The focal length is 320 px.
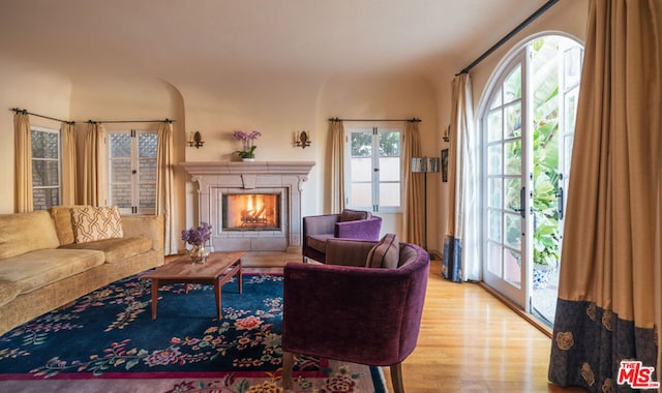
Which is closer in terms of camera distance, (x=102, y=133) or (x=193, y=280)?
(x=193, y=280)

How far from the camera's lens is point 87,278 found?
10.5 ft

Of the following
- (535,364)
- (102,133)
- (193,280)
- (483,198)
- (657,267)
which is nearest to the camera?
(657,267)

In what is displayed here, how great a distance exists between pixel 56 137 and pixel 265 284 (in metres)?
4.44

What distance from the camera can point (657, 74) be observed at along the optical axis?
152 centimetres

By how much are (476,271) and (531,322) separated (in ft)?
3.48

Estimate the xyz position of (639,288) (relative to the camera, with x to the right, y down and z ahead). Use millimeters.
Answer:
(1476, 438, 1508)

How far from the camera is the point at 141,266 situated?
3.92 meters

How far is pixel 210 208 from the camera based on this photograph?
5148 mm

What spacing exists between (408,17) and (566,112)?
188cm

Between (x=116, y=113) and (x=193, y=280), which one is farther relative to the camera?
(x=116, y=113)

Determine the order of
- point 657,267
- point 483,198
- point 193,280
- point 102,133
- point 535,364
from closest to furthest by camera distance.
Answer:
point 657,267
point 535,364
point 193,280
point 483,198
point 102,133

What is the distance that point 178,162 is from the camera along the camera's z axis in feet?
17.2

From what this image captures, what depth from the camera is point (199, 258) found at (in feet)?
10.1

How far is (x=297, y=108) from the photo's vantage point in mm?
5125

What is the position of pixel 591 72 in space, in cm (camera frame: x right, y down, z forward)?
(150, -71, 182)

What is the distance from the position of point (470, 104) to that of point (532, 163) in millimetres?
1201

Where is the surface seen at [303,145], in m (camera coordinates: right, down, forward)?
(-0.45, -0.83, 5.12)

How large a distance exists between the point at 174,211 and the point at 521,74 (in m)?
5.13

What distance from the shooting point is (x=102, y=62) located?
163 inches

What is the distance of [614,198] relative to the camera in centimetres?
164

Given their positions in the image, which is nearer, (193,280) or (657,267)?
(657,267)

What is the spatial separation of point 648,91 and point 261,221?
4.79 meters
